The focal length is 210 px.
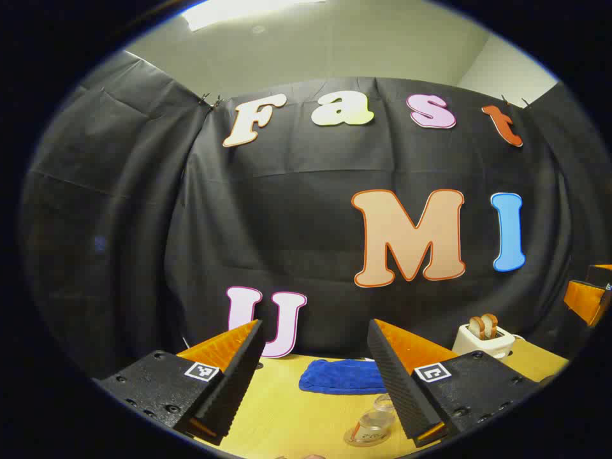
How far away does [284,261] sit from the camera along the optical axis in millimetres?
614

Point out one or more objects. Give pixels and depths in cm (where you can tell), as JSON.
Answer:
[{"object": "folded blue cloth", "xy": [342, 376], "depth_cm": 41.4}, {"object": "toaster", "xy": [483, 338]}]

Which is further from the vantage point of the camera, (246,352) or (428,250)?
(428,250)

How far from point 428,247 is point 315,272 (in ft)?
1.10

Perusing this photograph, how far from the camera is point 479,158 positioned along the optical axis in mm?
508

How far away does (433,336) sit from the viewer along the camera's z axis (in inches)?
18.60

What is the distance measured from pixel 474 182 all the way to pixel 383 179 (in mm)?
344

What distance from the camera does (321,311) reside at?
1.863 ft

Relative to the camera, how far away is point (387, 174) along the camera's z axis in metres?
0.58

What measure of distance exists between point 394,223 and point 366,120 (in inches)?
18.37

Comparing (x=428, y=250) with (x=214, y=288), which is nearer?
(x=428, y=250)

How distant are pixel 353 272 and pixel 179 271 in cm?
63.1

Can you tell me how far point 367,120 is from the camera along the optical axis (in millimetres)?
643

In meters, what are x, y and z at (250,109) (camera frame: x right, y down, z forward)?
(-0.257, -0.608, 0.741)

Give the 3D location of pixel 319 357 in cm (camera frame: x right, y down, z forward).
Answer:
(3.6, 49.3, 56.2)

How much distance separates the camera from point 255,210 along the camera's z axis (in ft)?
2.17

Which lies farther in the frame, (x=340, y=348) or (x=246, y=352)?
(x=340, y=348)

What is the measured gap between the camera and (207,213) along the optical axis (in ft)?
2.27
